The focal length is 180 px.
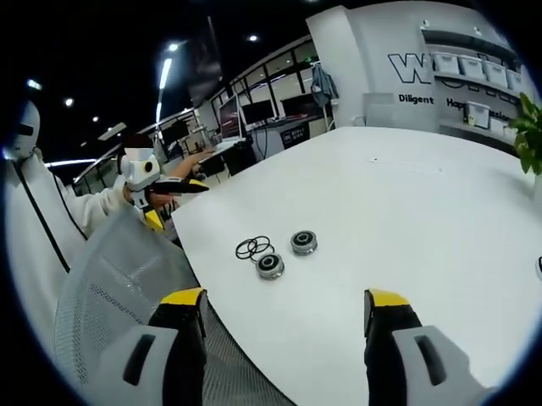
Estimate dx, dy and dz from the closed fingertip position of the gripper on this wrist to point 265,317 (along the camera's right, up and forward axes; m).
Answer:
(-0.021, -0.078, 0.072)

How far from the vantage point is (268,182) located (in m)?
0.567

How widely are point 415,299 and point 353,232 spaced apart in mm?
157

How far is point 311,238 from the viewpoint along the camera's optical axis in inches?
10.87

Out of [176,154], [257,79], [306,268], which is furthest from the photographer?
[257,79]

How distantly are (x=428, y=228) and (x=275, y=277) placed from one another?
0.269 metres

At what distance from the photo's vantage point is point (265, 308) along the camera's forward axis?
0.687ft

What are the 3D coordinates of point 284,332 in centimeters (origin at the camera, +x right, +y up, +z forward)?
(0.6, -14.6, 17.3)

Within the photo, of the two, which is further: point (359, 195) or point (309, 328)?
point (359, 195)

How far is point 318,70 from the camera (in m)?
1.961

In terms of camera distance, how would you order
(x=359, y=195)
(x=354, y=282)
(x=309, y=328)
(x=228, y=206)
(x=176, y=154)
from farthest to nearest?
(x=176, y=154), (x=228, y=206), (x=359, y=195), (x=354, y=282), (x=309, y=328)

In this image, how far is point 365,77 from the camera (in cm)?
175.2

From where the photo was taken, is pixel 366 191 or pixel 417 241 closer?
pixel 417 241

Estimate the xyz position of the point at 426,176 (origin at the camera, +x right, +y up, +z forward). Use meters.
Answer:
(0.388, 0.083, 0.352)

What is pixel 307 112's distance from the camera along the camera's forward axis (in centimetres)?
248.7

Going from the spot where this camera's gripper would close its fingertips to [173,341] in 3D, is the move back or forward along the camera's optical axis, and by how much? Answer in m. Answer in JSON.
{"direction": "back", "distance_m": 0.057}

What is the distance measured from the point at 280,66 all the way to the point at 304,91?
2.891ft

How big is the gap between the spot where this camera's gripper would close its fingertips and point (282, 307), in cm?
10.3

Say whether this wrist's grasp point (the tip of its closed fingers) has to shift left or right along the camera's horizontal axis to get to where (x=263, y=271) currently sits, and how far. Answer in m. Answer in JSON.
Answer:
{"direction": "left", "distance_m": 0.026}

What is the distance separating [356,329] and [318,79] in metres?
2.700

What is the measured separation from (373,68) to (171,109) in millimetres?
5250

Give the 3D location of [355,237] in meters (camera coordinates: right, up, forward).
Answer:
(0.124, -0.048, 0.273)

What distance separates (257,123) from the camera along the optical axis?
8.735 feet

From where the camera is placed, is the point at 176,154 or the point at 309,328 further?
the point at 176,154

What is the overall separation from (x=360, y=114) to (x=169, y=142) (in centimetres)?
344.6

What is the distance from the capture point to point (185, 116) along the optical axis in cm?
466.9

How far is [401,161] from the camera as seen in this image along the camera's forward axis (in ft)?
1.491
